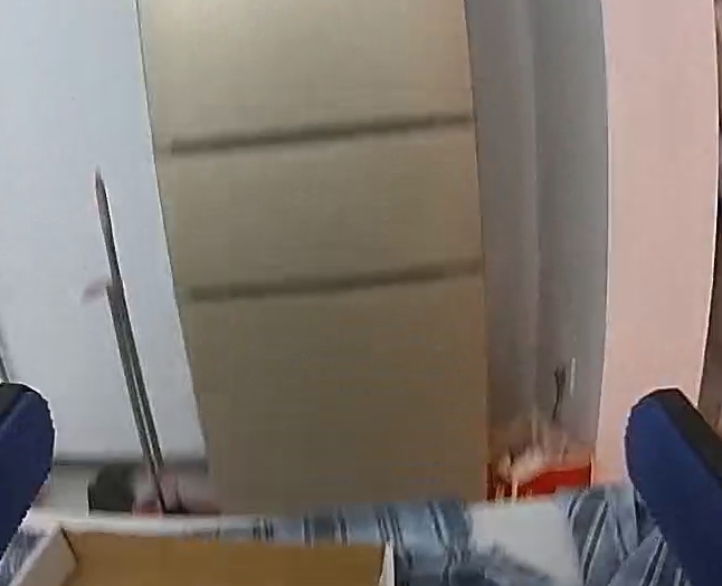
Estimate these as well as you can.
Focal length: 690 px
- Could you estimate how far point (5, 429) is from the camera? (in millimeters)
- 93 millimeters
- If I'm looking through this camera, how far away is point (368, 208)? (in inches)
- 43.1 inches
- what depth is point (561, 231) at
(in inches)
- 58.5 inches
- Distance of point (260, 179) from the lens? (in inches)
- 42.3 inches
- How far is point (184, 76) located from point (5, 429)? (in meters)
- 1.014 meters
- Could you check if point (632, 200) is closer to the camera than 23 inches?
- no
